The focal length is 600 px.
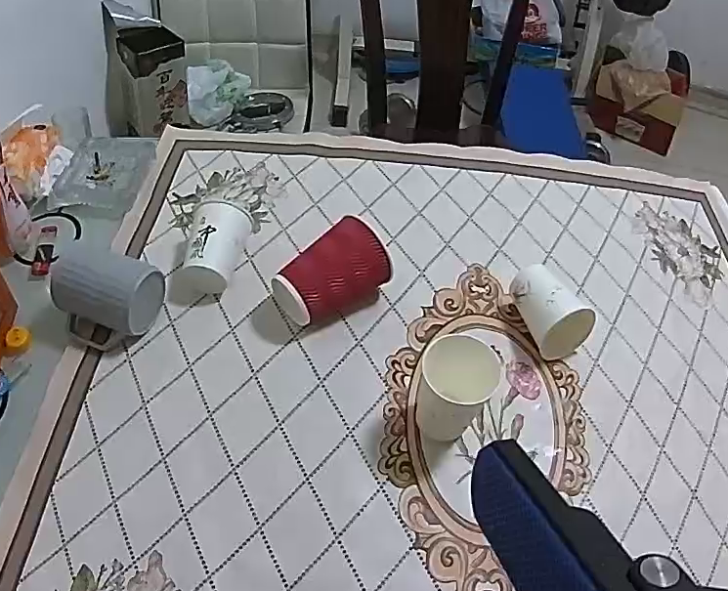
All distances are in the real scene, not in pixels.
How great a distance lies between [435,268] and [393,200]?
0.127m

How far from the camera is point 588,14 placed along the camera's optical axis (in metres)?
2.105

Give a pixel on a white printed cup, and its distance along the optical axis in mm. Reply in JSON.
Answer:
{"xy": [209, 249], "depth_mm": 626}

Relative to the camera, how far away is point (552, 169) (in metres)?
0.861

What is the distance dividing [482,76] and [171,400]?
180.6 centimetres

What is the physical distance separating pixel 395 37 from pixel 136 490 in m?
2.407

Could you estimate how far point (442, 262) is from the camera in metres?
0.718

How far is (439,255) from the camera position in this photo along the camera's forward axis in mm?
726

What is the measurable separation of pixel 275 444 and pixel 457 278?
294mm

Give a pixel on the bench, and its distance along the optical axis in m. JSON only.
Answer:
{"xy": [218, 485], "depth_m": 0.511}

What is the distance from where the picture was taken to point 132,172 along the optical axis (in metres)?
0.753

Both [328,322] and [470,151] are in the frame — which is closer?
[328,322]

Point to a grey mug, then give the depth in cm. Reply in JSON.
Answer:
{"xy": [109, 289], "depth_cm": 55.8}

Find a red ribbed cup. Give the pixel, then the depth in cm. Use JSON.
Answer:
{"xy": [334, 273], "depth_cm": 61.0}

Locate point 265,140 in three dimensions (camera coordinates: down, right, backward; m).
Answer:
(-0.228, -0.140, -0.850)

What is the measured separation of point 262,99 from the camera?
144.5cm

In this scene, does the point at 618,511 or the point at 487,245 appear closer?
the point at 618,511

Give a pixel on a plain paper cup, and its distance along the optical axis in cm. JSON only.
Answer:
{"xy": [458, 387], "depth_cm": 50.7}

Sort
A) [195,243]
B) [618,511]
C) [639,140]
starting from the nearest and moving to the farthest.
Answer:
[618,511] → [195,243] → [639,140]

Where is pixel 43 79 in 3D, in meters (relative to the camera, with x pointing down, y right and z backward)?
(-0.385, -0.551, -0.896)

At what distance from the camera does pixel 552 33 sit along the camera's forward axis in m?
2.064

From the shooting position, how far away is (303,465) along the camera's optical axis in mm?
535
